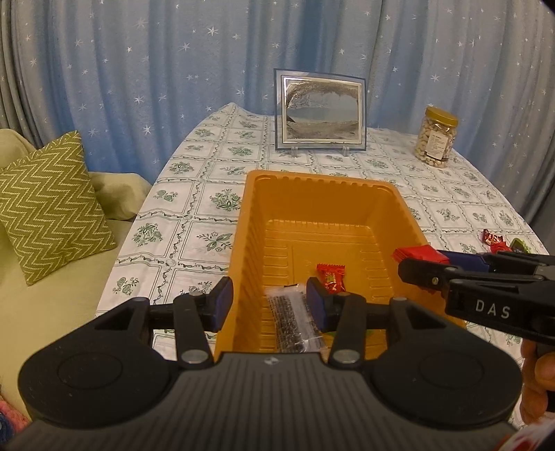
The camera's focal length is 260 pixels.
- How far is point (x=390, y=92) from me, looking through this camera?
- Roughly 74.2 centimeters from the viewpoint.
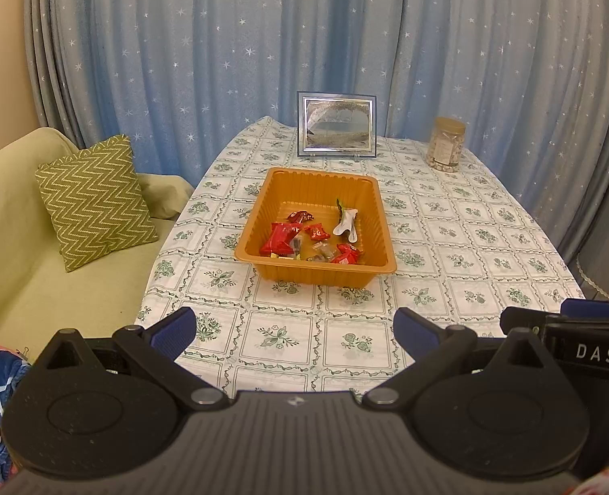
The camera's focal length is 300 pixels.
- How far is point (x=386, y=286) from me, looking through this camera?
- Roughly 44.7 centimeters from the viewpoint.
